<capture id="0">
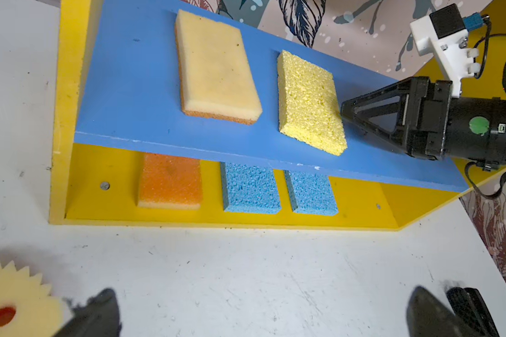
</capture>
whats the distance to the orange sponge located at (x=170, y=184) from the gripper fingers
27 centimetres.
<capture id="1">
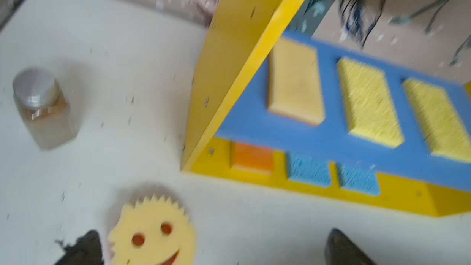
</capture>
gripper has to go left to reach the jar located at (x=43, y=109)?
Yes.
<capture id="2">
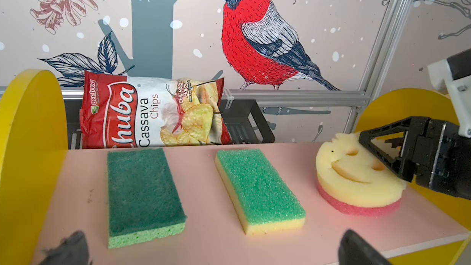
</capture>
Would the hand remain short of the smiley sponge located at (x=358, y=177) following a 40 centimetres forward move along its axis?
No.
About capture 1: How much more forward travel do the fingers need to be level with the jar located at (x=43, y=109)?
20 centimetres.
